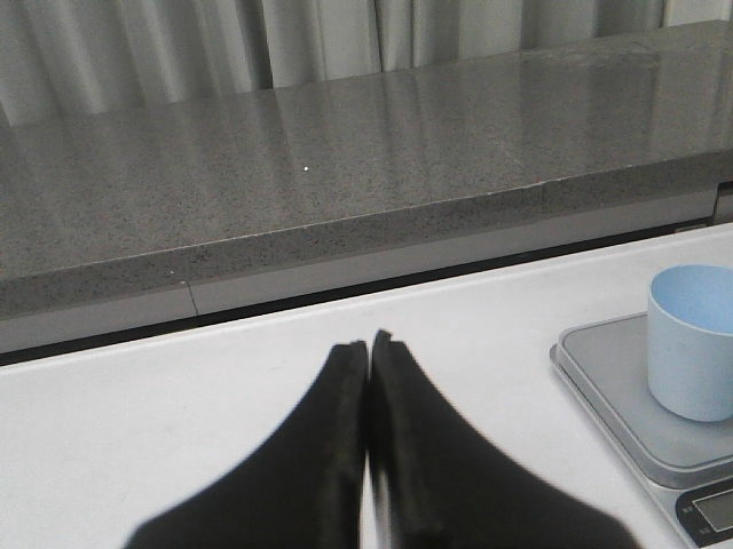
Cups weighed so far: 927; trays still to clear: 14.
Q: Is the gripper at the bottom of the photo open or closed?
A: The gripper looks closed, with its dark fingers meeting at the tips.
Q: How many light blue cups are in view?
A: There is one light blue cup in view.
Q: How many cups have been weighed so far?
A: 927 cups
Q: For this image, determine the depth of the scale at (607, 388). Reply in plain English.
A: Around 402 millimeters.
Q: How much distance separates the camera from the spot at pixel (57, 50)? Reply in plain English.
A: 987 millimeters from the camera.
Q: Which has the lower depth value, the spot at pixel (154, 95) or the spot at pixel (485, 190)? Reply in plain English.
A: The spot at pixel (485, 190), I think.
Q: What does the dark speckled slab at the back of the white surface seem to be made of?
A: It seems to be made of polished stone, such as granite.
